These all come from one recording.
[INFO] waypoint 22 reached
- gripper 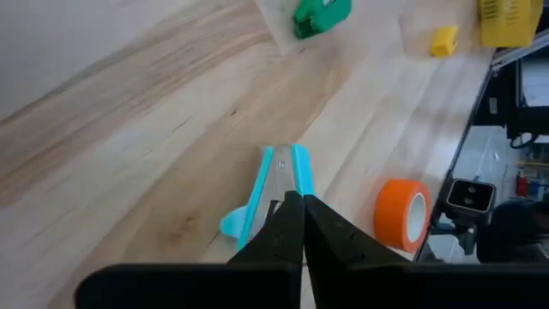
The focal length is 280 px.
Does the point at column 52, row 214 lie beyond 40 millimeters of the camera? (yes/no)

Yes.

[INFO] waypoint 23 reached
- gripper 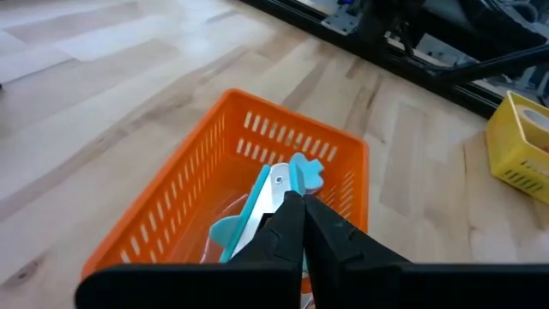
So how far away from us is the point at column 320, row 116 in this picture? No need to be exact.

396 millimeters.

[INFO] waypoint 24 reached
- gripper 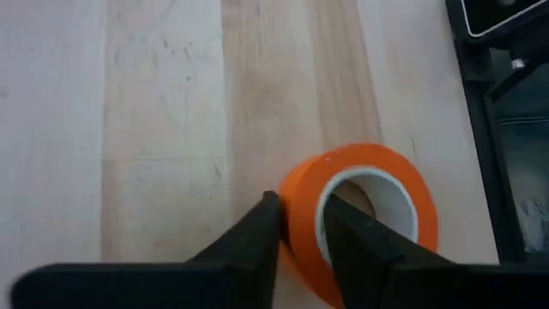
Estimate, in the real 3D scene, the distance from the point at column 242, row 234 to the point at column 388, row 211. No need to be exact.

70 millimeters.

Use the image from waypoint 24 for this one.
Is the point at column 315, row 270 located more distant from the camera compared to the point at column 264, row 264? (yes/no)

Yes.

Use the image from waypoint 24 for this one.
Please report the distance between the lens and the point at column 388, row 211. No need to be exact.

114 millimeters.

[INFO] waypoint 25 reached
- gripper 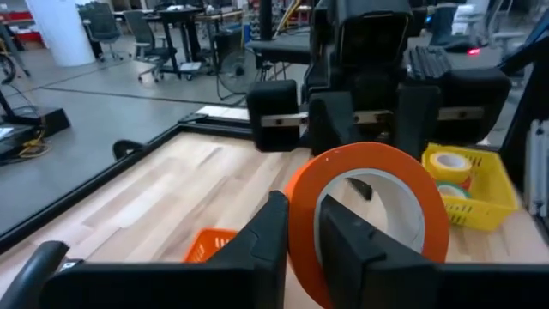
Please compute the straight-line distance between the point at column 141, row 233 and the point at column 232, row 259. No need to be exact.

477 millimeters.

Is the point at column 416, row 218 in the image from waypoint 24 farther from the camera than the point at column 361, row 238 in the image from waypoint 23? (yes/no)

Yes.

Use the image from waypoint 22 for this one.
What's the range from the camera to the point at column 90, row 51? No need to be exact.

115 millimeters.

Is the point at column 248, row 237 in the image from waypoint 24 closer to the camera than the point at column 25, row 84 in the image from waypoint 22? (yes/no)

Yes.

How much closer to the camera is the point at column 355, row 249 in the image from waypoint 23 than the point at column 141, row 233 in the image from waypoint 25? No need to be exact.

404 millimeters.

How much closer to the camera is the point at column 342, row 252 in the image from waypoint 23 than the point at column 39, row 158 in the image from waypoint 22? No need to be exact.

41 millimeters.

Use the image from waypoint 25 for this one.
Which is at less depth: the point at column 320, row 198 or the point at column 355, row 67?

The point at column 320, row 198.

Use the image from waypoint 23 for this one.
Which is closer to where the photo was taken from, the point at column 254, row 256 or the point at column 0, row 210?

The point at column 254, row 256.

